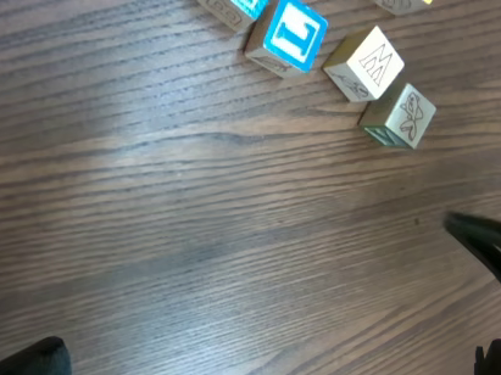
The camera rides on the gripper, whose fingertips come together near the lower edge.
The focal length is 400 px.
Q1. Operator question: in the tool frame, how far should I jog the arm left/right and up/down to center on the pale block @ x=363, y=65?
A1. Go 0.054 m to the right and 0.053 m up.

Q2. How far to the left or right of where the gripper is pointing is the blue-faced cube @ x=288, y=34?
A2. 0.010 m to the right, roughly.

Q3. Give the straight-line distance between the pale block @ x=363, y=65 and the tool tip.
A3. It measures 0.187 m.

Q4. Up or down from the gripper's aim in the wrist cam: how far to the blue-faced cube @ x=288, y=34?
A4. Move 0.069 m up.

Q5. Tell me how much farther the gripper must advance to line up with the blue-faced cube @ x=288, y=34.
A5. About 0.157 m.

